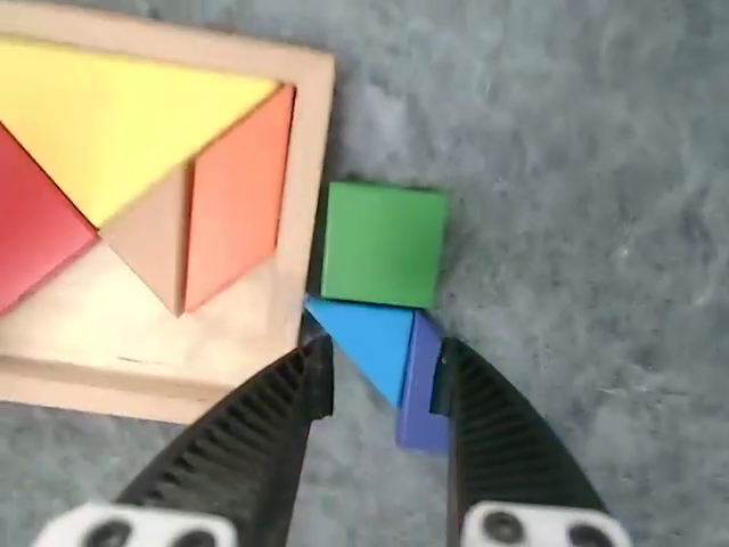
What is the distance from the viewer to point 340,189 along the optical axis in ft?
0.50

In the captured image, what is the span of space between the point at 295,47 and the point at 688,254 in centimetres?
13.9

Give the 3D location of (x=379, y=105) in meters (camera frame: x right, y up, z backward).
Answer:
(0.006, 0.048, -0.153)

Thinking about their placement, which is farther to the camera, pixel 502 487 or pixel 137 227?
pixel 137 227

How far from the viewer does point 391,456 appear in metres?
0.18

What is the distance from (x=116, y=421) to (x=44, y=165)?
0.09m

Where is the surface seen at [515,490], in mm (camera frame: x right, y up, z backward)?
(25, -35, -81)

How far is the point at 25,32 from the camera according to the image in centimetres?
14.2

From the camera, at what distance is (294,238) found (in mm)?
156

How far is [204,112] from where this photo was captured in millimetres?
147

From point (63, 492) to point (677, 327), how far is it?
22.1 cm

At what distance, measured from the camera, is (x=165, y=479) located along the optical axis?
3.20 inches

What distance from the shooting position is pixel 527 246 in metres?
0.17

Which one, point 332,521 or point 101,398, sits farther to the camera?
point 332,521

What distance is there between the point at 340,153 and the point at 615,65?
0.09 meters

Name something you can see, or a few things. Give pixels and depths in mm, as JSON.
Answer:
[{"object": "blue triangle", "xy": [367, 333], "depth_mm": 164}, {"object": "green square", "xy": [384, 244], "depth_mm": 156}]

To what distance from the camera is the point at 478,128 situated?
0.515ft

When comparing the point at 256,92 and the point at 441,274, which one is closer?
the point at 256,92
